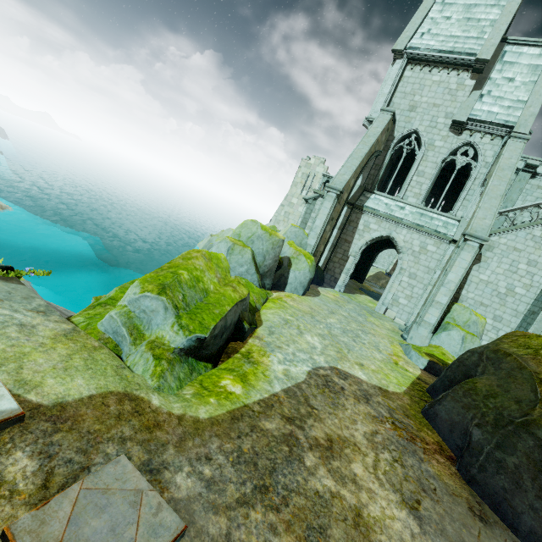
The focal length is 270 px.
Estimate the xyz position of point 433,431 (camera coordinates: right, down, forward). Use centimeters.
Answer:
(385, 381, 643)

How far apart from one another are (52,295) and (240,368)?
2063 cm

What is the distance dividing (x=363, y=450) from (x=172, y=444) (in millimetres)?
3399

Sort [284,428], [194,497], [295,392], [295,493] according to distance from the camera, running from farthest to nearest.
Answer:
[295,392] > [284,428] > [295,493] > [194,497]

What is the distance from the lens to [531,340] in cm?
730

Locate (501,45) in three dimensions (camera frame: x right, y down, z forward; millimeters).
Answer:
(14477, -14158, 17000)

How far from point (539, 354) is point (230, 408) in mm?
7536

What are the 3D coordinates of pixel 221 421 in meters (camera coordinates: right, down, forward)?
(-0.78, 2.36, 4.25)

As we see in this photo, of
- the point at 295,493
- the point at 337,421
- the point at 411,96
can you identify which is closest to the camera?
the point at 295,493

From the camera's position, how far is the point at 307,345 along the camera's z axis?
828 centimetres

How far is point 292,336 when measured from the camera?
332 inches

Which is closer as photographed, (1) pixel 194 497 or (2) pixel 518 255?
(1) pixel 194 497

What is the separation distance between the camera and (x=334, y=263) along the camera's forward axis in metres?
19.0

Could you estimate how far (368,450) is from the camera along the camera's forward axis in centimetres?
495

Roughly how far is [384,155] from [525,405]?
16.6m

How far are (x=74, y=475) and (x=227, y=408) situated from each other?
2256 millimetres

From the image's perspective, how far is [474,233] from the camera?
1196 centimetres

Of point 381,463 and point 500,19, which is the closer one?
point 381,463

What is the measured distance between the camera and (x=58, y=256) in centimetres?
2677

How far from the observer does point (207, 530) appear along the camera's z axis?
2775mm

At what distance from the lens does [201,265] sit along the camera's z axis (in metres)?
6.89

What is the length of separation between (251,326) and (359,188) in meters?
14.5
